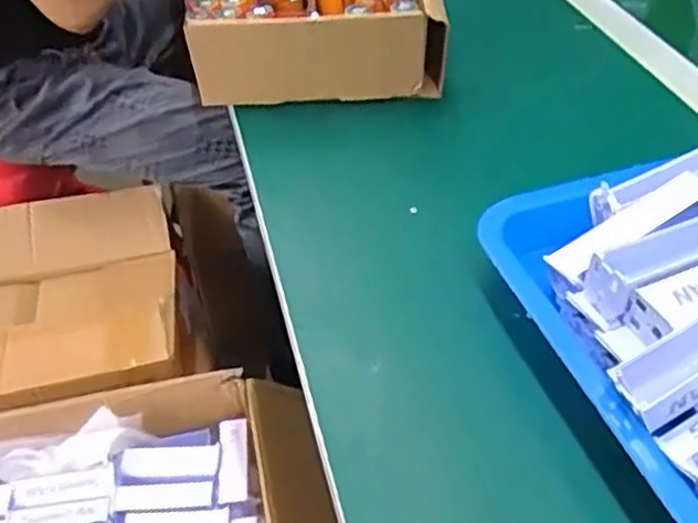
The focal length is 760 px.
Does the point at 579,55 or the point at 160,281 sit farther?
the point at 160,281

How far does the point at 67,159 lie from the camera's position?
44.04 inches

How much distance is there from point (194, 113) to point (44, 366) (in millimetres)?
389

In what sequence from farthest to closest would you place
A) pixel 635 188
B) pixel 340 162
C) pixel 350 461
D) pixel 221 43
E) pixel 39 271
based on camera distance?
pixel 39 271 > pixel 350 461 > pixel 340 162 > pixel 221 43 > pixel 635 188

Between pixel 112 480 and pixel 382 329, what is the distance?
326mm

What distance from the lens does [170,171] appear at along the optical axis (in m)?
1.124

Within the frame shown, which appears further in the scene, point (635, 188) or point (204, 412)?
point (204, 412)

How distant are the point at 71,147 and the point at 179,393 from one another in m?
0.452

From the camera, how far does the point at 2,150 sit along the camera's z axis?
43.42 inches

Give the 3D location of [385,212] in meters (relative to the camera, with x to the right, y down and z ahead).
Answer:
(0.034, -0.045, 0.699)

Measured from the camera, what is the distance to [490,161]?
663 millimetres

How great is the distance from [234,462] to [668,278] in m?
0.561

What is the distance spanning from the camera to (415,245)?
2.386 feet

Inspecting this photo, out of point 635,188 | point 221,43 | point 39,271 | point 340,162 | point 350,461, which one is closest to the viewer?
point 635,188

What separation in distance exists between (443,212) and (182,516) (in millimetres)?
399

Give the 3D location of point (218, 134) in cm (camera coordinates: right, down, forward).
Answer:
(-18.1, -17.7, 105.2)

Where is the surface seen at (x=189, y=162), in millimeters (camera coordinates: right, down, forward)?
(-229, -142, 1091)

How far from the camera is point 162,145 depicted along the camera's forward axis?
1.055 metres

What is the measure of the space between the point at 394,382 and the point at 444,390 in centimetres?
5.1

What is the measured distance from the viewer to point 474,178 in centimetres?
67.1

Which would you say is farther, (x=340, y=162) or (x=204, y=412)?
(x=204, y=412)

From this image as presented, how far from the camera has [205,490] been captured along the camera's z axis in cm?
79.2

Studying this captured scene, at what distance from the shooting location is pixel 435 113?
64.1 cm
